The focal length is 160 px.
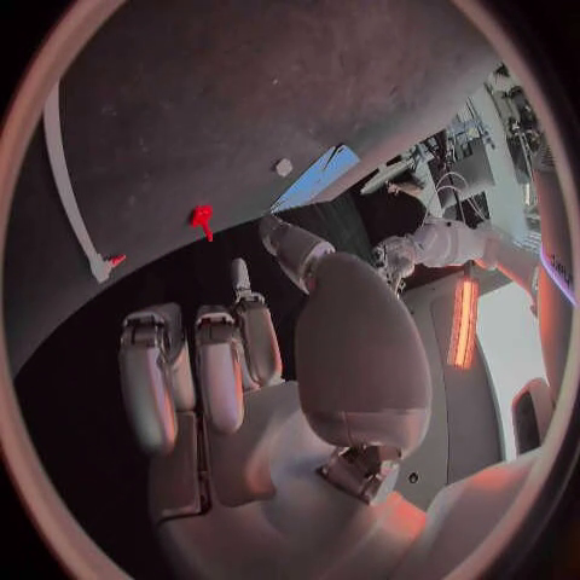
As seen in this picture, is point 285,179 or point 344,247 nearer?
point 285,179

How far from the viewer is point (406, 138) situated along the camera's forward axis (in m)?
0.319

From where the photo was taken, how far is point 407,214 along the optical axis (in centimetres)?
188.4

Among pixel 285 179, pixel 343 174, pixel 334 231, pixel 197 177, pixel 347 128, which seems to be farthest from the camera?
pixel 334 231

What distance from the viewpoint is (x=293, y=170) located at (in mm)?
248

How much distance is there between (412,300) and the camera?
2.083m

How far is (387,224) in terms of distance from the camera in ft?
7.082

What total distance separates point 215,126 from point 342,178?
1.545 feet

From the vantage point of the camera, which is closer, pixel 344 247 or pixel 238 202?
pixel 238 202

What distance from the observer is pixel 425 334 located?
1528 millimetres

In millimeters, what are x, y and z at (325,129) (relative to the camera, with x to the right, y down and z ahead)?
(53, -171, 175)

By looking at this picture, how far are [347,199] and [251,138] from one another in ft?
7.626

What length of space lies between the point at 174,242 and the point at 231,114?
0.176m

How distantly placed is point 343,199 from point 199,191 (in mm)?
2192

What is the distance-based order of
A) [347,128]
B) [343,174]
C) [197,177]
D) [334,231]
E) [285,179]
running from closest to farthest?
[197,177]
[347,128]
[285,179]
[343,174]
[334,231]

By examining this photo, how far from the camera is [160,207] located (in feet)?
0.410

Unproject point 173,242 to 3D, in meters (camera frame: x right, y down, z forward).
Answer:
(-0.165, -0.055, 0.201)

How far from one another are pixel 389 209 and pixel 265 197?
252.5 centimetres

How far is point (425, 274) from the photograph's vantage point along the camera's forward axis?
80.22 inches

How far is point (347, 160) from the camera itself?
320mm

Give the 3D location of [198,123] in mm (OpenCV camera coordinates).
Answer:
(-61, -93, 82)

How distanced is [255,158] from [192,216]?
3.99 inches
